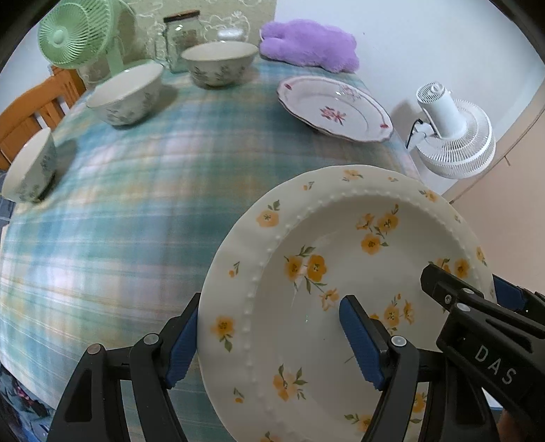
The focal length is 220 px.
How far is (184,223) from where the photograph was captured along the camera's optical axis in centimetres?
18.7

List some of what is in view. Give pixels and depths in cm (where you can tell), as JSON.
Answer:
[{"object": "yellow-flower plate", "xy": [342, 291]}, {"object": "green fan", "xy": [75, 29]}, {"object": "plaid tablecloth", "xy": [132, 211], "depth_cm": 18.6}]

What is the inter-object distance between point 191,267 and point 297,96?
0.888 ft

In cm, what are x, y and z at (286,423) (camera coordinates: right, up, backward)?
(0.6, -9.5, -6.8)

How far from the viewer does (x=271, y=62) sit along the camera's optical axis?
14.69 inches

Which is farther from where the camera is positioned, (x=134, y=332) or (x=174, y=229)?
(x=174, y=229)

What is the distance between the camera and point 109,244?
0.549ft

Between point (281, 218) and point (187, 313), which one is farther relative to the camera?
point (281, 218)

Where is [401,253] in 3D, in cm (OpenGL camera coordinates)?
(8.6, -2.0, -12.5)

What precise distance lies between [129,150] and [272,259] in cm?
24.8

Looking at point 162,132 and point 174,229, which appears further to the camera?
point 162,132

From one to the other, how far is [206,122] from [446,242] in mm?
287

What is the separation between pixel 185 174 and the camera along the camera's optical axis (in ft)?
0.70

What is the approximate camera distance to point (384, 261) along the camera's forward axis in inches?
4.91

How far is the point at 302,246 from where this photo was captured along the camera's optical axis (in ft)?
0.37

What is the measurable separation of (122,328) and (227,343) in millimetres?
128

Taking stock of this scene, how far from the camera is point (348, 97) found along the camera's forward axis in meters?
0.30

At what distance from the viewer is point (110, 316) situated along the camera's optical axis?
138 millimetres
